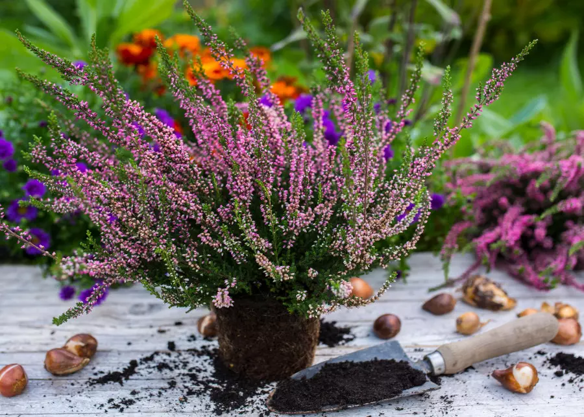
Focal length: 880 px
Input: how big is the orange marigold flower @ (183, 43) lengthwise
Output: about 0.050 meters
Input: The length of the brown papery bulb skin @ (486, 294) is what?
Output: about 0.054 meters
Input: Which of these is closer to the viewer: the orange marigold flower @ (183, 43) or the brown papery bulb skin @ (486, 294)?
Output: the brown papery bulb skin
